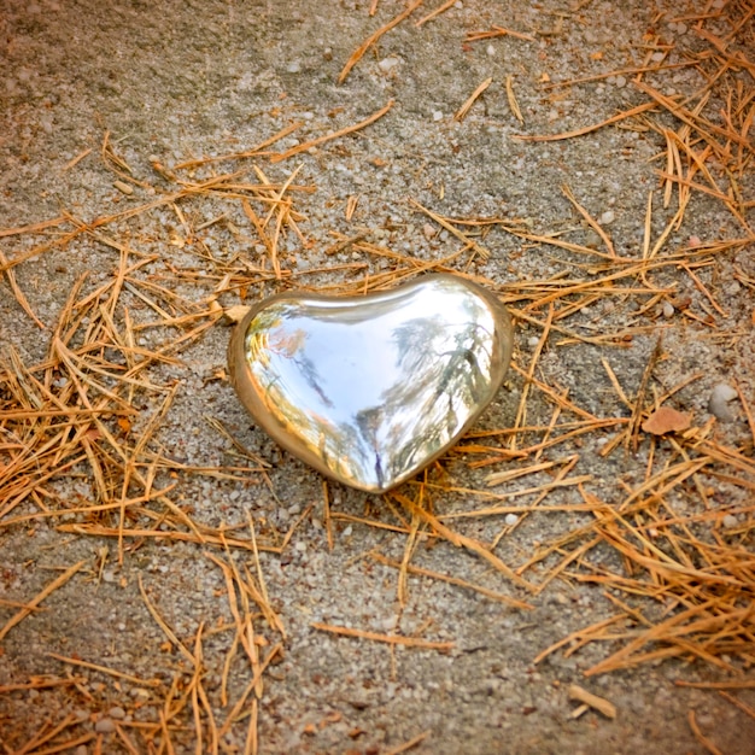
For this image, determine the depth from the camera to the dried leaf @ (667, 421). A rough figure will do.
381mm.
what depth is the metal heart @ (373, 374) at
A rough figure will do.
366mm.
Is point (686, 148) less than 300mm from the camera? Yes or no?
No.
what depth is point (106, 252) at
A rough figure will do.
417mm.
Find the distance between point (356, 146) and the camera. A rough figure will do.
428mm.
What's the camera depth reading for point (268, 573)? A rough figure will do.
375mm.
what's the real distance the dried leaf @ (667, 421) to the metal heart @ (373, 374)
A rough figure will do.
93mm.
